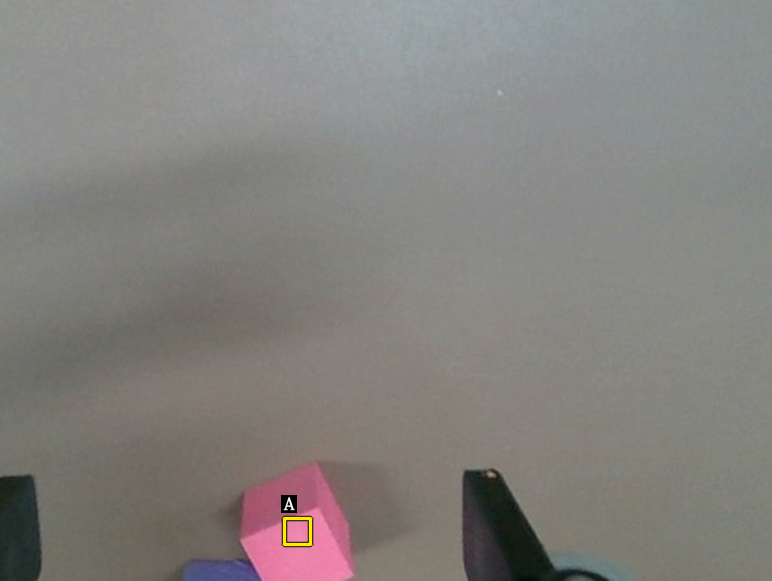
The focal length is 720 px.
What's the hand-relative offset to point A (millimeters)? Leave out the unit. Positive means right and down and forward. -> [+11, +188, +302]
